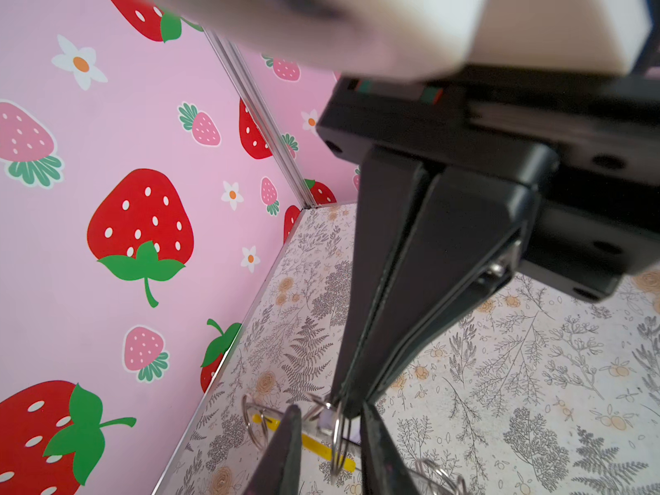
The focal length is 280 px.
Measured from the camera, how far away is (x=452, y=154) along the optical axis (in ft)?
0.228

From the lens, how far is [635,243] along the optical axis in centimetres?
6.9

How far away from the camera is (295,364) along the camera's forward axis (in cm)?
50.1

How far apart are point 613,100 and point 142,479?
2.225 feet

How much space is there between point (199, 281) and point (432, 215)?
0.588 m

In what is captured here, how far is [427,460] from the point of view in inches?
12.91

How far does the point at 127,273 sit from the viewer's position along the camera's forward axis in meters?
0.465

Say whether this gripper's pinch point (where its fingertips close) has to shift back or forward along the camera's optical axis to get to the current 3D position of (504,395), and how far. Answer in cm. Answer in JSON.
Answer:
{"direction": "forward", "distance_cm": 25.5}

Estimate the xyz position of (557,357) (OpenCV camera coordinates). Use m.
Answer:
(0.296, 0.134, 0.352)

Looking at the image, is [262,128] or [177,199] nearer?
[177,199]

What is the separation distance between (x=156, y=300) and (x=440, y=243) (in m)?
0.557

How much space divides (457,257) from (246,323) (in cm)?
62.3

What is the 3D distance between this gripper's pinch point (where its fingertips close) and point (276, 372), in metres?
0.458

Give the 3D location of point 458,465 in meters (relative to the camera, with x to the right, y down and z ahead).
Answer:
(0.154, 0.244, 0.319)

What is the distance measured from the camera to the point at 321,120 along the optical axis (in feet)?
0.318

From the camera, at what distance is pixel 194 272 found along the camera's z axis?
1.851ft

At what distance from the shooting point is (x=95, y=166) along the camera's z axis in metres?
0.439

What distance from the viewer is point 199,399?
0.555 meters

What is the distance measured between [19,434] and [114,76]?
50.3 centimetres

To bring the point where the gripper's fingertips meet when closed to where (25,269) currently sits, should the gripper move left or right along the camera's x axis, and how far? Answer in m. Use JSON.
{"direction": "left", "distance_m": 0.401}

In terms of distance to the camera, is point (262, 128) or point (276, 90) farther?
point (262, 128)

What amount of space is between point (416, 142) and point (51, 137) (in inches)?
21.12

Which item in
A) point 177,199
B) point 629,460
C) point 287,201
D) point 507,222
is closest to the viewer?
point 507,222

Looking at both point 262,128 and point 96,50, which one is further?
point 262,128

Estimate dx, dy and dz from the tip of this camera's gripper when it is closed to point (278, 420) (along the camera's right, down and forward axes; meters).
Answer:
(-0.070, 0.165, 0.275)

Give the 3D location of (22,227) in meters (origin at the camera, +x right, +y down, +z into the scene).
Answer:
(-0.403, -0.025, 0.366)

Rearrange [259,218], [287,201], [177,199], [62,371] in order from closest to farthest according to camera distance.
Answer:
[62,371]
[177,199]
[259,218]
[287,201]
